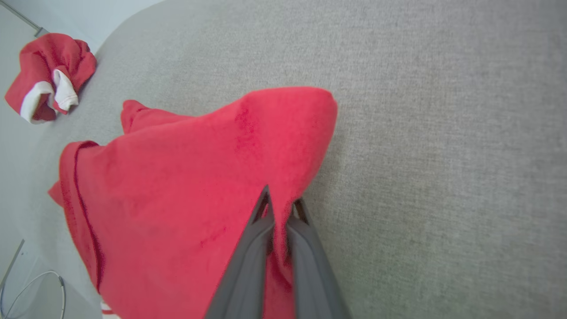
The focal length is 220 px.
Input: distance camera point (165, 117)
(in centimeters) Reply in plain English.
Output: In this image, the depth of point (165, 117) is roughly 16.5 centimetres.
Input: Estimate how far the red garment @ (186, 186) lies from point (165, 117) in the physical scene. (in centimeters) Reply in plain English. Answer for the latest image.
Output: The straight-line distance between point (165, 117) and the red garment @ (186, 186) is 6.0 centimetres.
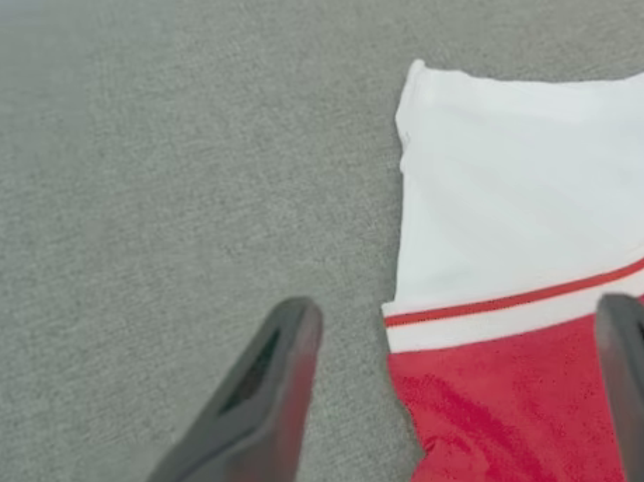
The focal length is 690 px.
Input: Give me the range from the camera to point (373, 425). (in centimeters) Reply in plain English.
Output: The distance from the camera to point (373, 425) comes out to 20.9 centimetres.
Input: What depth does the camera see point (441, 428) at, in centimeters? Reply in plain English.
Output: Looking through the camera, point (441, 428) is about 19.9 centimetres away.
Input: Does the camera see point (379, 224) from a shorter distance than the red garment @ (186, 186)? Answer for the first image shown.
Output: yes
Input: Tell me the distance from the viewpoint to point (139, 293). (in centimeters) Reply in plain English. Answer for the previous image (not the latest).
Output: Point (139, 293) lies at roughly 14.0 centimetres from the camera.
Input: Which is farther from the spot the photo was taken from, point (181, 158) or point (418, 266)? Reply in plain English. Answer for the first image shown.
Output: In terms of distance to the camera, between point (181, 158) and point (418, 266) the larger belongs to point (181, 158).
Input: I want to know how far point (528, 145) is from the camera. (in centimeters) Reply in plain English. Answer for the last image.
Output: From the look of it, point (528, 145) is 25.0 centimetres from the camera.
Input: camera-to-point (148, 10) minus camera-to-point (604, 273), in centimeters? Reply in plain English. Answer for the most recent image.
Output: The distance from the camera to point (148, 10) minus the distance to point (604, 273) comes out to 10.4 centimetres.
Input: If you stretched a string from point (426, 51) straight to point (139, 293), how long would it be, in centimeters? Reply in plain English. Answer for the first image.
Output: The actual distance between point (426, 51) and point (139, 293) is close to 24.2 centimetres.
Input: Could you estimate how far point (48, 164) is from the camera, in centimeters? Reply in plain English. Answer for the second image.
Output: From where the picture was taken, point (48, 164) is about 27.6 centimetres away.
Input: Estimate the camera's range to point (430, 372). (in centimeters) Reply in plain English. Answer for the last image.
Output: The distance between the lens and point (430, 372) is 20.9 centimetres.
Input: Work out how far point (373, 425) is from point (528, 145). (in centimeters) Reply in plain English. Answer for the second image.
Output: A straight line from point (373, 425) to point (528, 145) would be 11.7 centimetres long.
